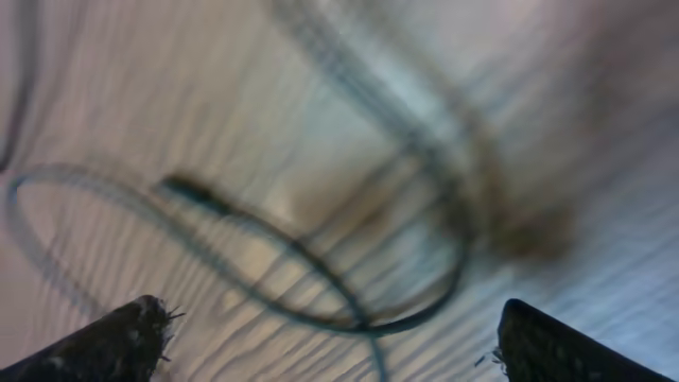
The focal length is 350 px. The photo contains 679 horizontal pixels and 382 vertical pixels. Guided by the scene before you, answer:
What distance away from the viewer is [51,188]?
209 mm

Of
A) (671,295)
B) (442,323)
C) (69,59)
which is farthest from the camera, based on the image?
(69,59)

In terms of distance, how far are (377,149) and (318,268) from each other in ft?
0.184

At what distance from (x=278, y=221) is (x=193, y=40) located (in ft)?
0.262

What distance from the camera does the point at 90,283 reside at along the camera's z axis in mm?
220

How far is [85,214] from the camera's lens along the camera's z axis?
0.202 m

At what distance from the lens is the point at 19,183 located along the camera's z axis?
0.224m

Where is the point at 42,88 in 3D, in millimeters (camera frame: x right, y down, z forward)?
(-160, -55, 186)

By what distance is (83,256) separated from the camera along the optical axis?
0.706ft

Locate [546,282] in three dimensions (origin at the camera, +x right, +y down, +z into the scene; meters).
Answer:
(0.065, 0.029, 0.105)

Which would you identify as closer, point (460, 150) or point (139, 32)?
point (460, 150)

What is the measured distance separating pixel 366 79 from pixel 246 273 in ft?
0.333

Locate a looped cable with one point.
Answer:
(317,270)

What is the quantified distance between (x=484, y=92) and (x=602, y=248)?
0.182 feet

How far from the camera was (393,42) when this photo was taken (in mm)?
105

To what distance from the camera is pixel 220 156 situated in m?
0.146

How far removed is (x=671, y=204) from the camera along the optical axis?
0.088 m

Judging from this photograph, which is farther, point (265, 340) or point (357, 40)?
point (265, 340)
